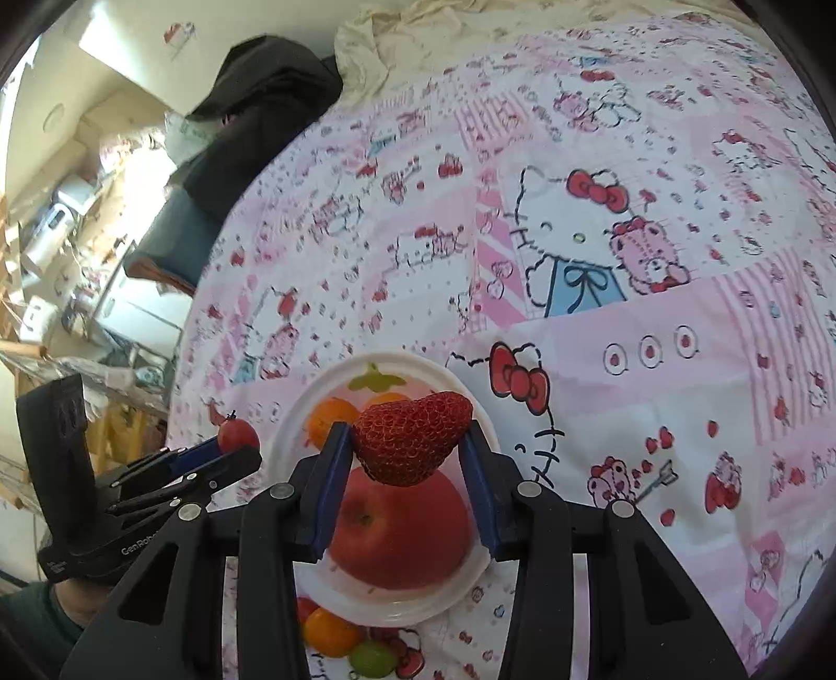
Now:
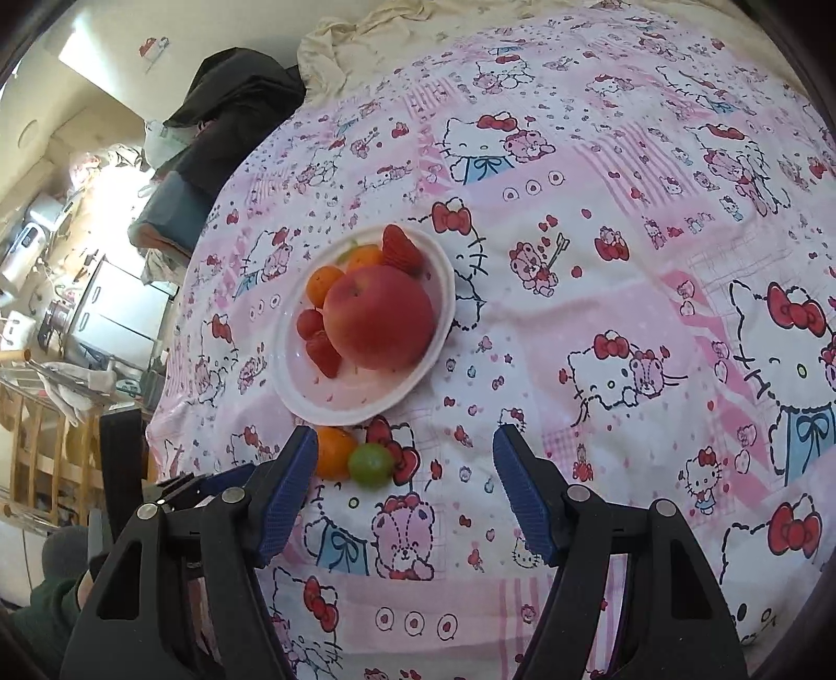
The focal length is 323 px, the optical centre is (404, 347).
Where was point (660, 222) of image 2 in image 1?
[789, 459]
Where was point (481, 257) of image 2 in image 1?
[551, 459]
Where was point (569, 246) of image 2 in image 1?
[674, 483]
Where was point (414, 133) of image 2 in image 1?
[470, 178]
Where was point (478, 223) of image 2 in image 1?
[559, 404]
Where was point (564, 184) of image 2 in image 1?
[696, 360]
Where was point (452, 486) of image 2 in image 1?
out of view
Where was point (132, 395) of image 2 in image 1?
[153, 389]
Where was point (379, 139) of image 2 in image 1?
[420, 178]
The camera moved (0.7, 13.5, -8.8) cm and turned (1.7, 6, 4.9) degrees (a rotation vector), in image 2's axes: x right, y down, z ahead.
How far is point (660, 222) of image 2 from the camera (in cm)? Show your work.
Match in image 1: (789, 459)
Lens distortion: too large to triangulate
Depth by eye ≈ 16.8 cm
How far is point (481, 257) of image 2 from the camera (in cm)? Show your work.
Match in image 1: (551, 459)
Lens distortion: too large to triangulate
Depth by eye ≈ 25.2 cm
